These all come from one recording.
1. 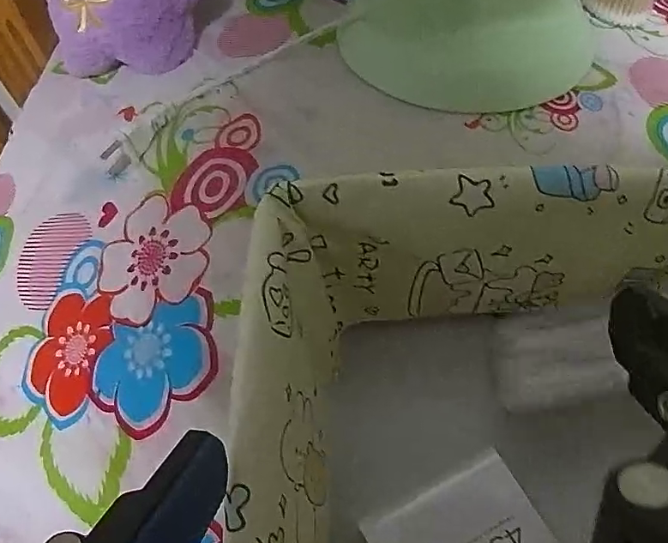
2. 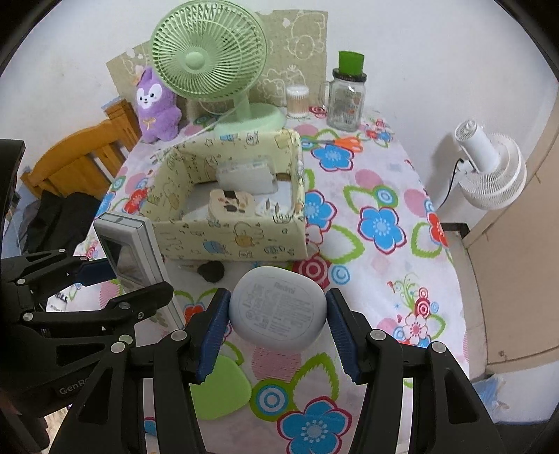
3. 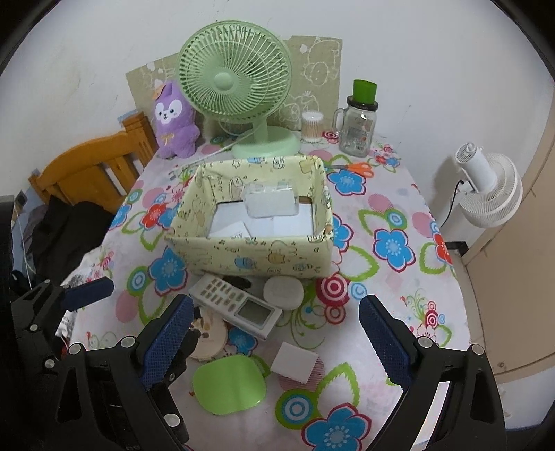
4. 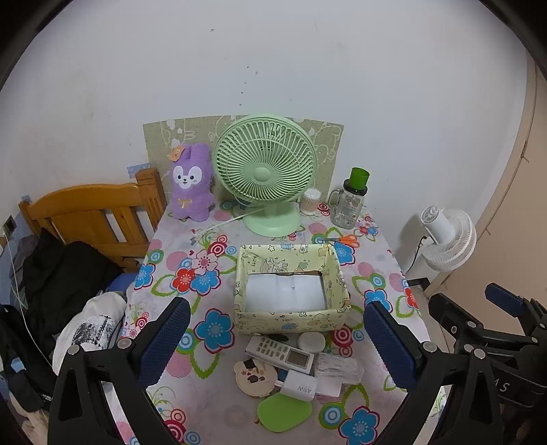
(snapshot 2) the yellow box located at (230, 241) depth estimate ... 23.0 centimeters.
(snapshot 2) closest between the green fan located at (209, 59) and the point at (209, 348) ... The point at (209, 348).
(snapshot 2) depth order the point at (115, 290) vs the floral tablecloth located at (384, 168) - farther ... The floral tablecloth located at (384, 168).
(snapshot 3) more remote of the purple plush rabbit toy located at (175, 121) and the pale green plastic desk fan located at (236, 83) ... The purple plush rabbit toy.
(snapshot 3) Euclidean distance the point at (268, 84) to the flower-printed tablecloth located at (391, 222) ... 31.8 centimeters.
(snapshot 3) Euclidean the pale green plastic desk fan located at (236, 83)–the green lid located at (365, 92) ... 26.0 centimeters.
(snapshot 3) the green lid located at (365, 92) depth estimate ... 33.7 centimeters.
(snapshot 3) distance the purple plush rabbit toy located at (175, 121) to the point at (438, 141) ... 81.8 centimeters.
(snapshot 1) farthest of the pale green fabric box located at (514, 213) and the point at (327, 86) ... The point at (327, 86).
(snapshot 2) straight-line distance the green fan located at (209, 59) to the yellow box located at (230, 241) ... 28.0 centimeters.
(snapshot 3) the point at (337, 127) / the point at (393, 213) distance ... 33.5 centimeters.
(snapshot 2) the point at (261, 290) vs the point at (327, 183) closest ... The point at (261, 290).
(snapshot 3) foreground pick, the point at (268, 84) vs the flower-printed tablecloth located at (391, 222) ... The point at (268, 84).
